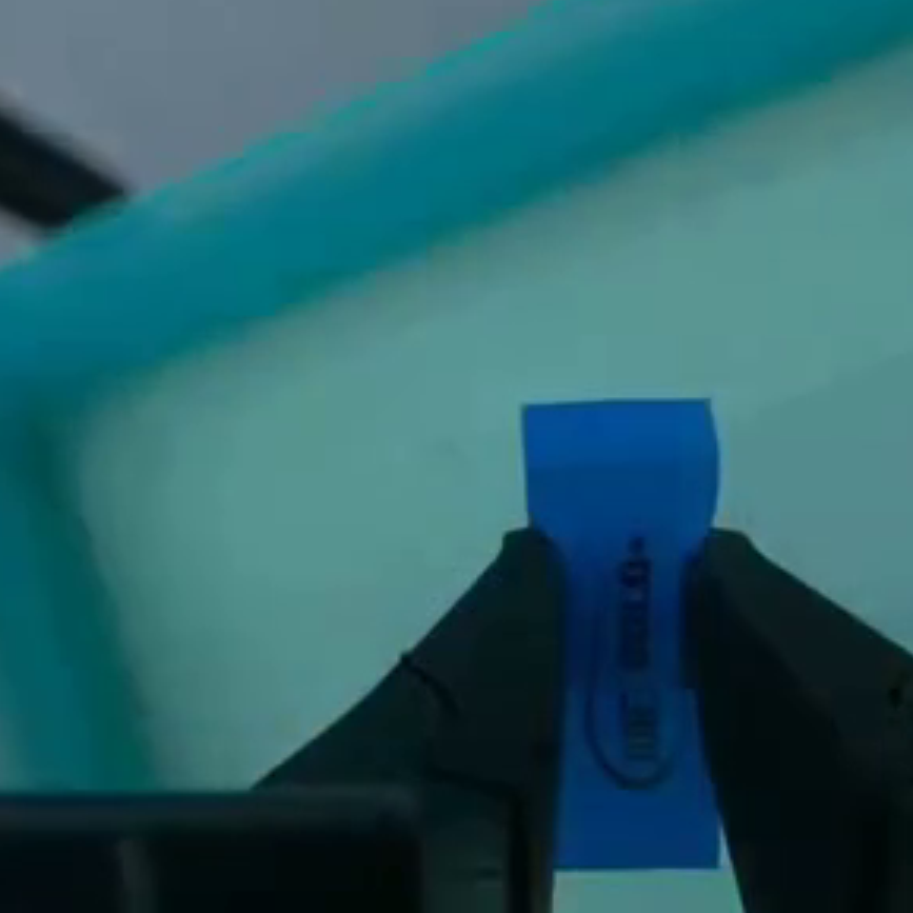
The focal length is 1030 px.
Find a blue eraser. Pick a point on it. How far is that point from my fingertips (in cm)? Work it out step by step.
Where the fingertips would meet: pixel (630, 586), depth ≈ 11.0 cm
Blue eraser: pixel (620, 500), depth ≈ 9.8 cm
Forward = object depth - fingertip depth = 9.8 - 11.0 = -1.2 cm
Right of the fingertips ≈ -0.2 cm
Down from the fingertips ≈ -1.0 cm
Distance = sqrt(forward^2 + right^2 + down^2) = sqrt((-1.2)^2 + (-0.2)^2 + (-1.0)^2) = 1.6 cm
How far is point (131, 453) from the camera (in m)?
0.237
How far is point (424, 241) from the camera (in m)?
0.226
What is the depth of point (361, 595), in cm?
22.2
